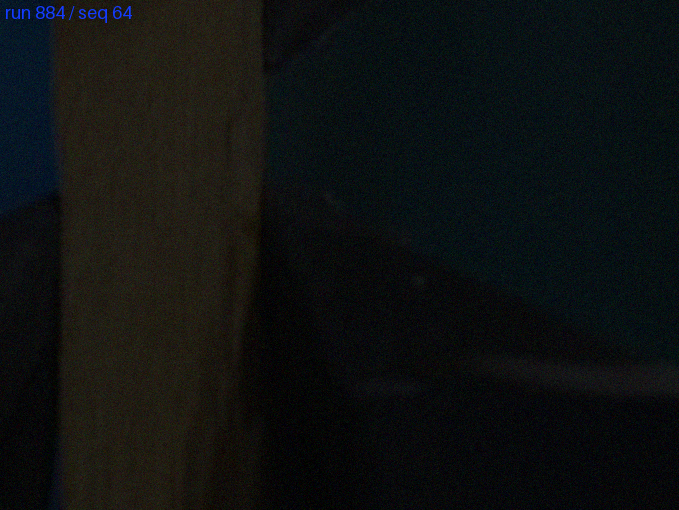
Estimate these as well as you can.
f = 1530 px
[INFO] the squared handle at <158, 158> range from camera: 14.0 cm
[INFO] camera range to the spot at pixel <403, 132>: 57.7 cm
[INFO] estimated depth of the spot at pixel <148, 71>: 14.3 cm
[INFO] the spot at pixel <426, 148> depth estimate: 56.7 cm
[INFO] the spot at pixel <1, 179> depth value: 52.0 cm
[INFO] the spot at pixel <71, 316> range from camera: 13.6 cm
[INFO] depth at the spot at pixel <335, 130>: 59.4 cm
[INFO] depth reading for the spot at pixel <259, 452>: 13.5 cm
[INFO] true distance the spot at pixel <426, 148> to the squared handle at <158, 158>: 43.1 cm
